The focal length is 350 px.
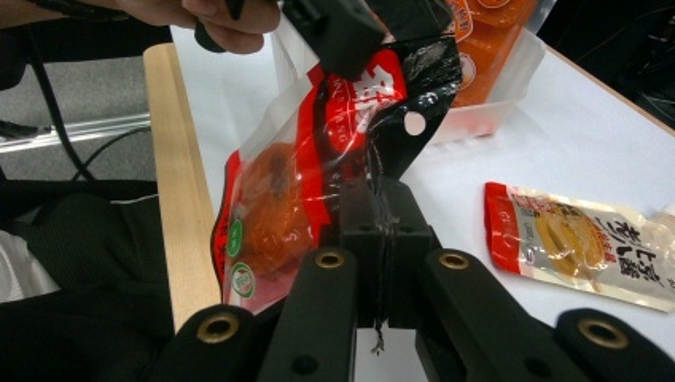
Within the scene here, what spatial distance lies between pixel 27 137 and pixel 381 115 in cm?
147.7

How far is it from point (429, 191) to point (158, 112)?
29.8cm

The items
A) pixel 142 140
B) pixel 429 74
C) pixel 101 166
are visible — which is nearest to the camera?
pixel 429 74

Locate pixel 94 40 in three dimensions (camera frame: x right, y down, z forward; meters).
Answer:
(-0.750, -0.469, 1.065)

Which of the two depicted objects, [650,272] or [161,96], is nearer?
[650,272]

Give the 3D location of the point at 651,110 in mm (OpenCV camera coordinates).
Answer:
(1440, -369, 1565)

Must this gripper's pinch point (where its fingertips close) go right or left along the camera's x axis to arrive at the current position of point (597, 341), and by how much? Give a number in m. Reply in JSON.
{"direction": "right", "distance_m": 0.031}

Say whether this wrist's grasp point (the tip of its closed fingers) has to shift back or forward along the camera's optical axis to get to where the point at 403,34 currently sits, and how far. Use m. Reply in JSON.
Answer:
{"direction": "forward", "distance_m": 0.041}

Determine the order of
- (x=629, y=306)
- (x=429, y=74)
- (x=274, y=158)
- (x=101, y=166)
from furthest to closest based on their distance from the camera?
(x=101, y=166) → (x=629, y=306) → (x=274, y=158) → (x=429, y=74)

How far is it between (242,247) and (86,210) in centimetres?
25.9

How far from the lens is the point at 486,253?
10.73 inches

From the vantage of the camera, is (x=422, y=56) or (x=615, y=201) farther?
(x=615, y=201)

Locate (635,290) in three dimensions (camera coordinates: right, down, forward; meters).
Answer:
(0.219, 0.072, 0.251)

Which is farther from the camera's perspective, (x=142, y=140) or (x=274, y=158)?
(x=142, y=140)

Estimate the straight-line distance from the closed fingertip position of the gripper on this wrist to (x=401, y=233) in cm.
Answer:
3.6

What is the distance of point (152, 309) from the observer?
25.5 cm

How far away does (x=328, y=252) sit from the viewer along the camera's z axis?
0.076 m

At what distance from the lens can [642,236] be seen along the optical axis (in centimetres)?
28.4

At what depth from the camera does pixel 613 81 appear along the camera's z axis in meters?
1.457

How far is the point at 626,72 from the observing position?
148.2 cm

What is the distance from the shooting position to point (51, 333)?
0.694 feet

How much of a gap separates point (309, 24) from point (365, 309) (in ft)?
0.310

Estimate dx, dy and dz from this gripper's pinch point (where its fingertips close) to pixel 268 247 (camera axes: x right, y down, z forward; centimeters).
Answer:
(-3.4, 1.2, 1.3)

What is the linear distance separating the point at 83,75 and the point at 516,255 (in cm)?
172.6

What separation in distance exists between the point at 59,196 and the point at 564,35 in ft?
5.038

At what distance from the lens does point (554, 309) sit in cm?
24.7

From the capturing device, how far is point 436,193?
0.309 metres
